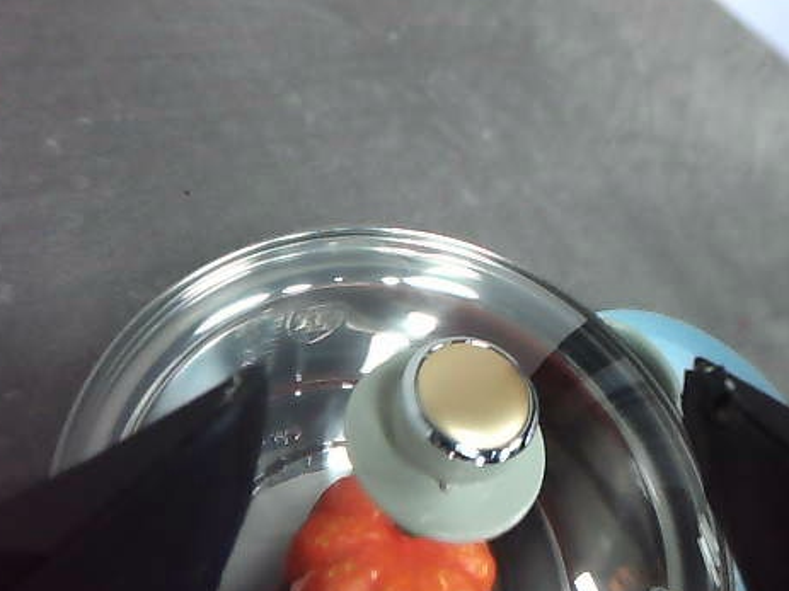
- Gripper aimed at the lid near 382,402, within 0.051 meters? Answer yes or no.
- No.
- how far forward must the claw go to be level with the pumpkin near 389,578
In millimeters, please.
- The pumpkin near 389,578 is 105 millimeters ahead.
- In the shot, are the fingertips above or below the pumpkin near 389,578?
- In the shot, the fingertips are above the pumpkin near 389,578.
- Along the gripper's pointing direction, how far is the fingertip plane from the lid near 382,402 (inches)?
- The lid near 382,402 is 3.9 inches ahead.
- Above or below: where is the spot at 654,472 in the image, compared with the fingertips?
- In the image, the spot at 654,472 is below the fingertips.
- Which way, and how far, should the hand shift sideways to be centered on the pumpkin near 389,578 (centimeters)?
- Estimate: 3.2 centimeters to the left.
